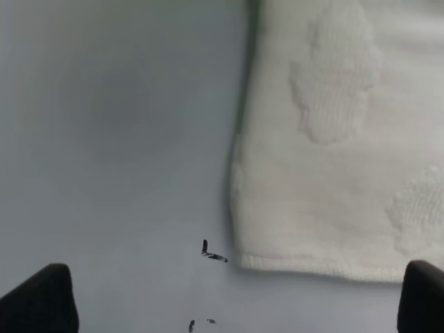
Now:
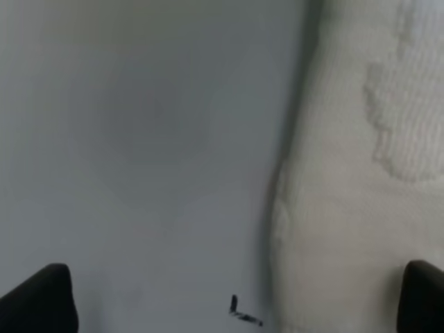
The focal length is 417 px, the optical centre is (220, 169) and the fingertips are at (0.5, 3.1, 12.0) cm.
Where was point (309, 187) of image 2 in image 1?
[256, 151]
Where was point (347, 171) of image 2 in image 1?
[281, 138]
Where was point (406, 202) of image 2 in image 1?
[322, 159]
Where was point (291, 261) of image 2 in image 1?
[245, 206]
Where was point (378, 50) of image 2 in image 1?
[297, 53]
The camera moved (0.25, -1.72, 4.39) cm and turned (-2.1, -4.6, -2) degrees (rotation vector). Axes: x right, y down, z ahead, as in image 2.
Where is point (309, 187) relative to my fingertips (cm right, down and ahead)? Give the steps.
Same point in image 1: (256, 151)
Lens distortion: small
Without the rotation = (256, 151) rotated by (2.1, 4.6, 2) degrees = (291, 137)
Shift in y = 137 − 187 = -50 px
Pixels from centre = 137 − 169 = -32 px
Depth = (focal length × move down − pixels from centre × move ahead) / shift = (417 × (-1.72) − (-32) × 4.39) / (-50) = (-717.24 − (-140.48)) / (-50) = -576.76 / (-50) = 11.5 cm
Right of the camera = (x − centre x) × depth / focal length = (309 − 220) × 11.5 / 417 = 2.5 cm
Down from the camera = (y − centre y) × depth / focal length = (187 − 169) × 11.5 / 417 = 0.5 cm
Offset = (right, down, depth) − fingertips = (2.5, 0.5, 11.5) − (0.5, 3.1, 12.0) = (2.0, -2.6, -0.5) cm
Would closing now pinch that exact spot? no
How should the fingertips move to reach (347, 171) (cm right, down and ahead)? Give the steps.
Same point in image 1: (281, 138)
Lens distortion: small
Without the rotation = (281, 138) rotated by (2.1, 4.6, 2) degrees = (317, 125)
Shift in y = 125 − 171 = -46 px
Pixels from centre = 125 − 169 = -44 px
Depth = (focal length × move down − pixels from centre × move ahead) / shift = (417 × (-1.72) − (-44) × 4.39) / (-46) = (-717.24 − (-193.16)) / (-46) = -524.08 / (-46) = 11.4 cm
Right of the camera = (x − centre x) × depth / focal length = (347 − 220) × 11.4 / 417 = 3.5 cm
Down from the camera = (y − centre y) × depth / focal length = (171 − 169) × 11.4 / 417 = 0.1 cm
Offset = (right, down, depth) − fingertips = (3.5, 0.1, 11.4) − (0.5, 3.1, 12.0) = (3.0, -3.0, -0.6) cm
Would closing now pinch that exact spot? no
